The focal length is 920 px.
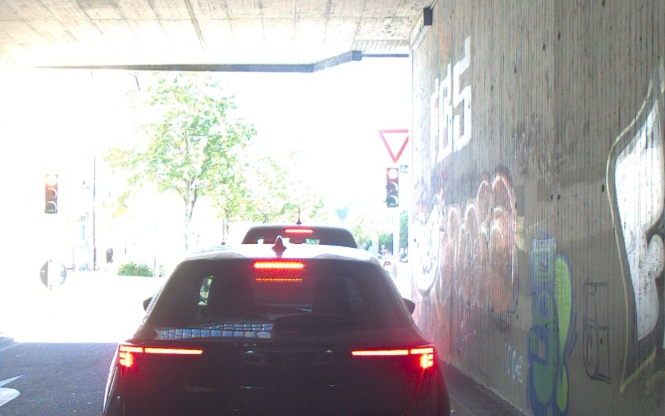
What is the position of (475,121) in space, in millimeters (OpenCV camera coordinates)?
(1650, -952, 10752)

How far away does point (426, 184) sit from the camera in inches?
570

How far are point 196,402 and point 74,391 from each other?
5898 millimetres

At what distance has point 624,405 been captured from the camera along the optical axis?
5996 mm

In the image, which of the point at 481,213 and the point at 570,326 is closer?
the point at 570,326

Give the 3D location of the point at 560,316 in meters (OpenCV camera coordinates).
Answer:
(1.83, 0.83, 7.40)

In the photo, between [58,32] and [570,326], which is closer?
[570,326]

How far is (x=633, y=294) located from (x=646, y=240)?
1.30 ft

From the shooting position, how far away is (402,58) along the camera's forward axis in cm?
1697

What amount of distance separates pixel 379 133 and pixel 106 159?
127 ft

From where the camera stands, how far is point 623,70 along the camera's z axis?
20.1 feet

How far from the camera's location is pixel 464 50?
11.4 meters

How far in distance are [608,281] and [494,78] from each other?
3860 millimetres

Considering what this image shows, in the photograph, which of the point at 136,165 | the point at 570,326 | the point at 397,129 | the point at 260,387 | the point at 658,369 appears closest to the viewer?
the point at 260,387

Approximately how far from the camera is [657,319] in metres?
5.50

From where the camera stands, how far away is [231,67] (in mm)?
17710

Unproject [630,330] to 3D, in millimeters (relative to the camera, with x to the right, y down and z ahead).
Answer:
(1922, 751, 5943)

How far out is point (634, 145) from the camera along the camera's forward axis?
19.3 ft

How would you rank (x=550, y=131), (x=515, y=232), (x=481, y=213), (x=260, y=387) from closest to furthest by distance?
(x=260, y=387), (x=550, y=131), (x=515, y=232), (x=481, y=213)

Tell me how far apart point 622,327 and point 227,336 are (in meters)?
2.97

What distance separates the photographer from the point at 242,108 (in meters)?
55.2

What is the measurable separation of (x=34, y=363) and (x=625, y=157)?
8777 mm

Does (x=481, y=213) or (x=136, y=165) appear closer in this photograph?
(x=481, y=213)
